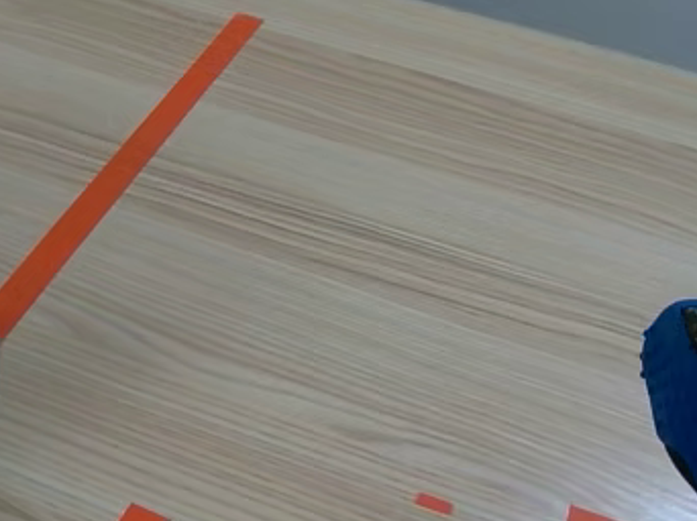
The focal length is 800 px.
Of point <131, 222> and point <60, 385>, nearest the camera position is point <60, 385>.
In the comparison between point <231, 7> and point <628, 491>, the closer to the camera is point <628, 491>.
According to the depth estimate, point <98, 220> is 41.4 cm from the camera.
